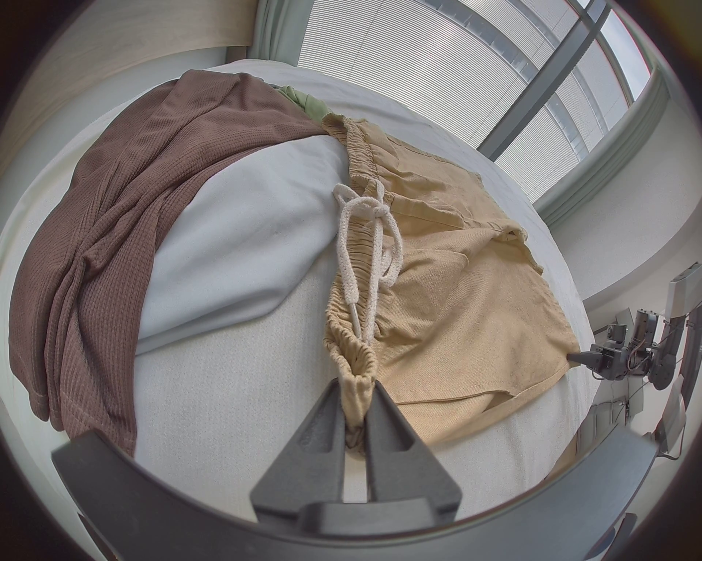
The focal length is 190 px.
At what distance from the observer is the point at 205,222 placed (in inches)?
3.58

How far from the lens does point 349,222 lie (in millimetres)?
128

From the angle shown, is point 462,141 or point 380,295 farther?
point 462,141

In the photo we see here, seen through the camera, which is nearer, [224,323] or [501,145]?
[224,323]

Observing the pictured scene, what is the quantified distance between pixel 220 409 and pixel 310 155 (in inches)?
8.17

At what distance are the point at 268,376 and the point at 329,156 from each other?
0.196 metres

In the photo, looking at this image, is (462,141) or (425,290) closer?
(425,290)

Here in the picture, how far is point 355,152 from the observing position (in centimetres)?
16.9

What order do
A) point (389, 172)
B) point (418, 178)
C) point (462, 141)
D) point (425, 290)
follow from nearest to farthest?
1. point (425, 290)
2. point (389, 172)
3. point (418, 178)
4. point (462, 141)

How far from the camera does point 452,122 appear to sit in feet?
2.967

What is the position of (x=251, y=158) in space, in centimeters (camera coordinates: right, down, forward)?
(-7.3, -9.0, 11.3)

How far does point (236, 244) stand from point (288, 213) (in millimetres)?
43

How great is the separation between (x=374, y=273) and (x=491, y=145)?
1.580 meters

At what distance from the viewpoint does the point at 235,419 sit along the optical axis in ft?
0.264

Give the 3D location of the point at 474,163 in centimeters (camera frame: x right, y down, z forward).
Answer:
(48.1, -46.4, 58.5)

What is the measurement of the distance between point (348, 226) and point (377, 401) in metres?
0.104

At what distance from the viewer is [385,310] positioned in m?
0.121

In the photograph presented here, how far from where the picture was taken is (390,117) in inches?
17.17

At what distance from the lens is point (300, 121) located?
0.589ft

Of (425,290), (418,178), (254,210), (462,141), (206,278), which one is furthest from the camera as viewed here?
(462,141)

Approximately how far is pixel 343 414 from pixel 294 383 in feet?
0.168

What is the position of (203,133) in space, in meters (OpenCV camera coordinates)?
(-0.126, -0.127, 0.108)

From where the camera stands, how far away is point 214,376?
0.283 ft
